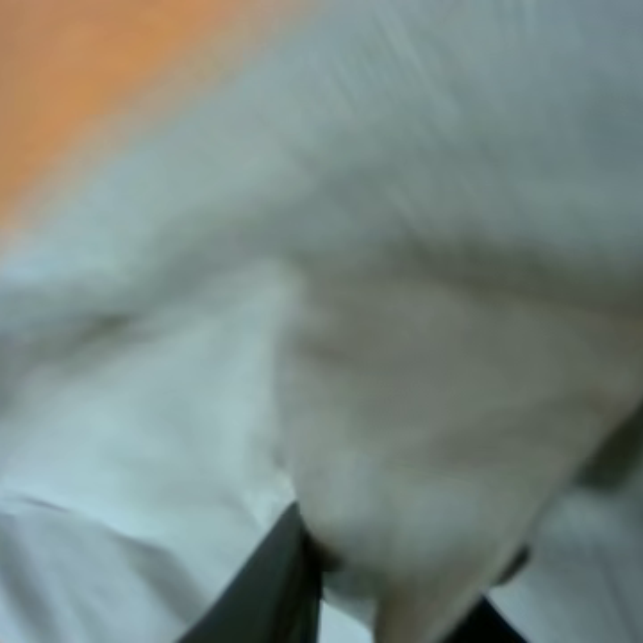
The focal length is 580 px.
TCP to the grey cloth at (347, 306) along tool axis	65 mm.
